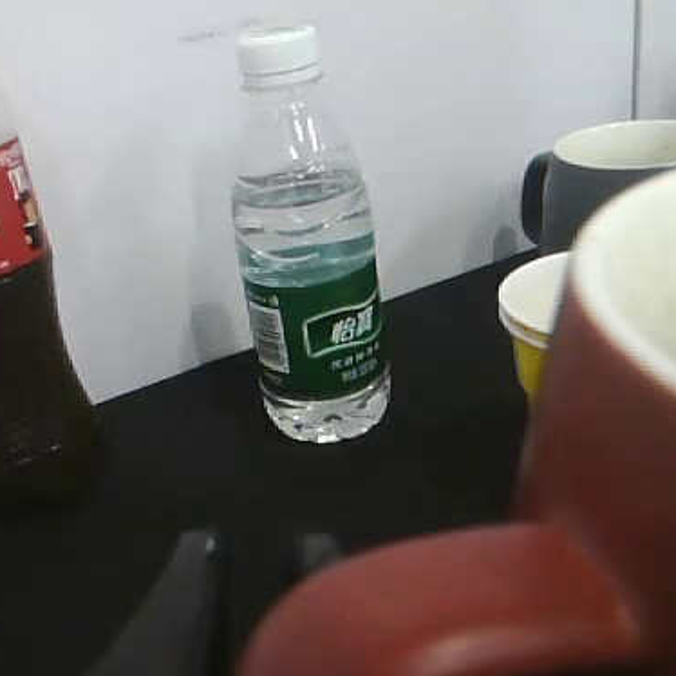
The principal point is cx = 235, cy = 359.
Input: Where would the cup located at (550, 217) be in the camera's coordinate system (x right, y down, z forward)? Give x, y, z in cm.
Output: 16.0, -7.1, 45.5
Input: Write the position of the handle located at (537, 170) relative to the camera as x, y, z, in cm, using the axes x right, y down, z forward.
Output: 16.6, -10.3, 49.0
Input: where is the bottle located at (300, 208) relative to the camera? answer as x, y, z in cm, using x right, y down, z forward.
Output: 2.6, -6.0, 35.5
